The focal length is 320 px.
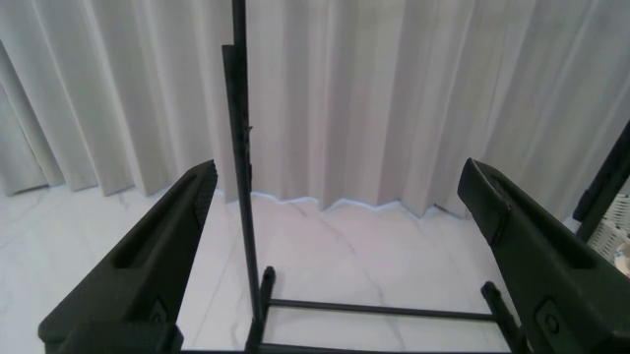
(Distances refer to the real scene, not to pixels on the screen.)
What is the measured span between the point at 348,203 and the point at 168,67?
35.94 inches

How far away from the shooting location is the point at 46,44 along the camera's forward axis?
44.25 inches

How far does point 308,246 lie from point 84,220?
2.944 ft

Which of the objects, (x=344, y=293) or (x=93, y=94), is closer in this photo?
(x=344, y=293)

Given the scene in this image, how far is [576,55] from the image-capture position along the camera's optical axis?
3.504ft

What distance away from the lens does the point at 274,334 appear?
883 mm

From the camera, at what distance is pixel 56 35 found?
1.094 m

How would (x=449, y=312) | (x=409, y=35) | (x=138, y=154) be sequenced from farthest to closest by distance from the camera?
(x=138, y=154), (x=409, y=35), (x=449, y=312)

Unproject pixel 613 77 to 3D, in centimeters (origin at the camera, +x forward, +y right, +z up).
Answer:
(108.5, 102.4, 34.8)

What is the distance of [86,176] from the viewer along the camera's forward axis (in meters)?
1.405

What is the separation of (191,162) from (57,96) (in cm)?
55.0

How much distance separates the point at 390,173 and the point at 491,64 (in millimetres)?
541

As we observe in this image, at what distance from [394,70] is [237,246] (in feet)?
2.789

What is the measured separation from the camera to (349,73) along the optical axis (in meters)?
1.173

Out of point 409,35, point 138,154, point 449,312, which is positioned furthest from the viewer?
point 138,154

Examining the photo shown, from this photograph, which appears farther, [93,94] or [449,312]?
[93,94]

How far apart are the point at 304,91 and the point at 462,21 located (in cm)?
58.0

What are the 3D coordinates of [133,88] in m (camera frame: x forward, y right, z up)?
(1.215, -0.691, 0.345)

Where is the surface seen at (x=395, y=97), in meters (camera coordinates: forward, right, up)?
(1.183, 0.301, 0.300)

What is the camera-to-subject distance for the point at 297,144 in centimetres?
132.9

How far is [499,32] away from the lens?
105.3cm

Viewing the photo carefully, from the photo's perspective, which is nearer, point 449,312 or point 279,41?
point 449,312

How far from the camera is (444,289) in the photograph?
105.4cm
